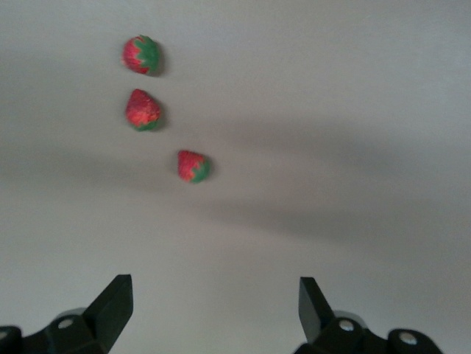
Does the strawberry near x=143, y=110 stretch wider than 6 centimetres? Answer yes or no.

no

